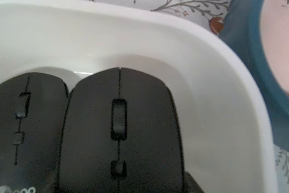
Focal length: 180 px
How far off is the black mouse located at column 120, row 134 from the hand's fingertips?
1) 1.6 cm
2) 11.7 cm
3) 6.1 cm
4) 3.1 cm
4
